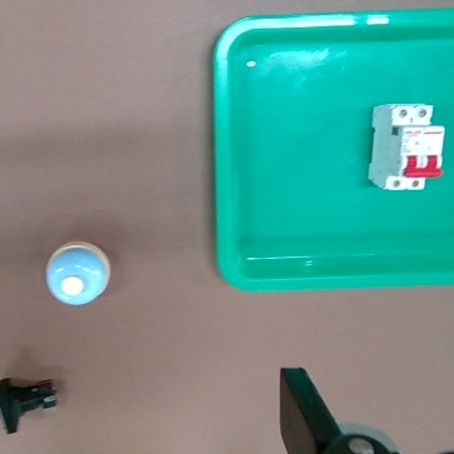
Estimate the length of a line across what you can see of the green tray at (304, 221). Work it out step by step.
True span ≈ 26.3 cm
Edge pixels: (387, 12), (397, 284)
Span in pixels = √((397 − 387)² + (284 − 12)²) = 272 px
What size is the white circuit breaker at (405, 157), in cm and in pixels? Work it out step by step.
True span ≈ 7.7 cm
Edge pixels: (404, 189), (409, 104)
Span in pixels = √((409 − 404)² + (189 − 104)²) = 85 px
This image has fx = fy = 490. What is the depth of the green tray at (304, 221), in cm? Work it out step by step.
Depth = focal length × true span / span in pixels = 490 × 26.3 / 272 = 47.4 cm
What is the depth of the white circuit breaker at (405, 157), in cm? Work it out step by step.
Depth = focal length × true span / span in pixels = 490 × 7.7 / 85 = 44.4 cm
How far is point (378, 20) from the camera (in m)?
0.431
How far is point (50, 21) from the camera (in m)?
0.454
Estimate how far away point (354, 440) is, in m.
0.106
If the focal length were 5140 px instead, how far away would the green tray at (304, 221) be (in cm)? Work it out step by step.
Depth = focal length × true span / span in pixels = 5140 × 26.3 / 272 = 497.0 cm
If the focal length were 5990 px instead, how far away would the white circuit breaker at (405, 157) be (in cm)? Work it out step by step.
Depth = focal length × true span / span in pixels = 5990 × 7.7 / 85 = 542.6 cm
